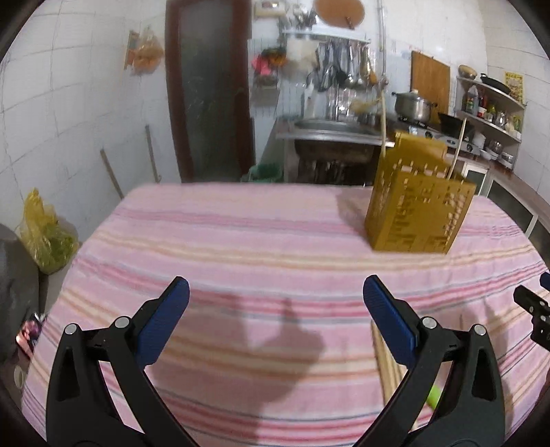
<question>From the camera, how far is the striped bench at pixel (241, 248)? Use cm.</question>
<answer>About 29.0 centimeters.</answer>
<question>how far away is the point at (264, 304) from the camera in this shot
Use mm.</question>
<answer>About 217 millimeters.</answer>
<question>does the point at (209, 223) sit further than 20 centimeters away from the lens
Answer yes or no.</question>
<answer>Yes.</answer>
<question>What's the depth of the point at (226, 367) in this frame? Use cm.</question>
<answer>About 15.7 centimeters.</answer>
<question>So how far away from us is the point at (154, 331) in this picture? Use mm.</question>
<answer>About 66 millimeters.</answer>
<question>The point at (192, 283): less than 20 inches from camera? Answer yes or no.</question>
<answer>Yes.</answer>
